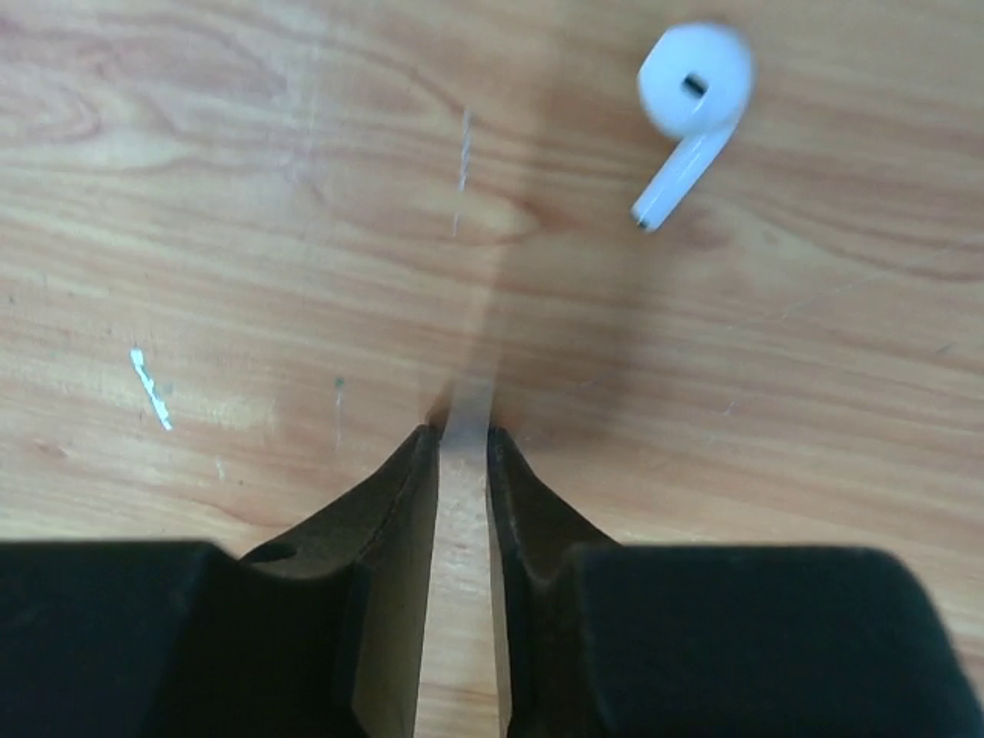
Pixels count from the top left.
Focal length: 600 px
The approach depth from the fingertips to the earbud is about 0.6 cm.
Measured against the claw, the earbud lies right.
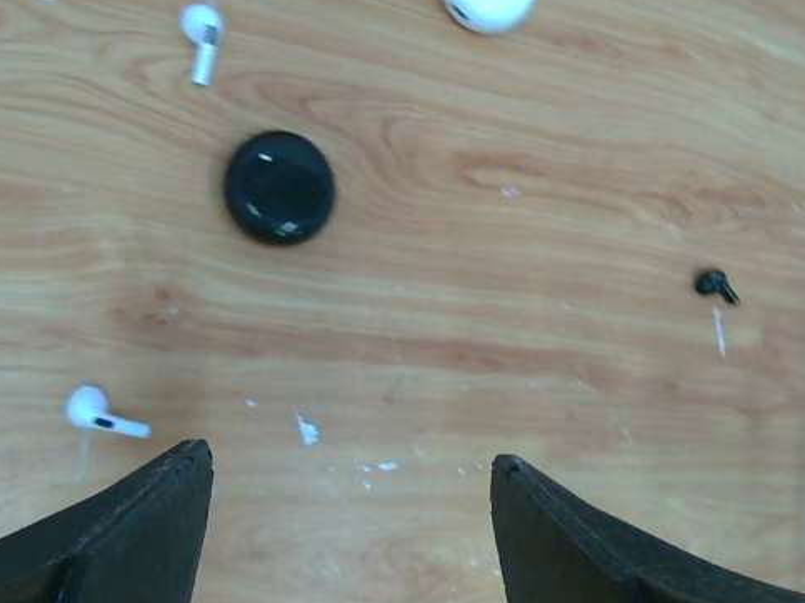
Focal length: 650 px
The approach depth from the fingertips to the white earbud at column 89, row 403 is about 7.2 cm.
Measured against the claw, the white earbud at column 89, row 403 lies left.
